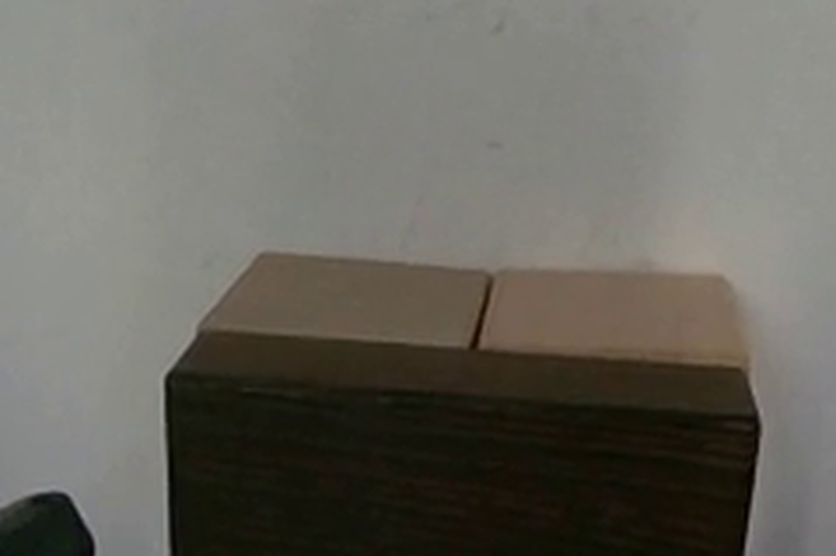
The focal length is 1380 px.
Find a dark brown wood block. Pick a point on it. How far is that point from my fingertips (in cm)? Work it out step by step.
Where the fingertips would meet: pixel (468, 530), depth ≈ 14.9 cm
Dark brown wood block: pixel (501, 505), depth ≈ 14.1 cm
Forward = object depth - fingertip depth = 14.1 - 14.9 = -0.8 cm
Right of the fingertips ≈ 0.4 cm
Down from the fingertips ≈ -0.4 cm
Distance = √(forward² + right² + down²) = √((-0.8)² + 0.4² + (-0.4)²) = 1.0 cm
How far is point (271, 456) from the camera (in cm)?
14.1
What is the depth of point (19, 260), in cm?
18.1
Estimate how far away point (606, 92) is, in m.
0.17
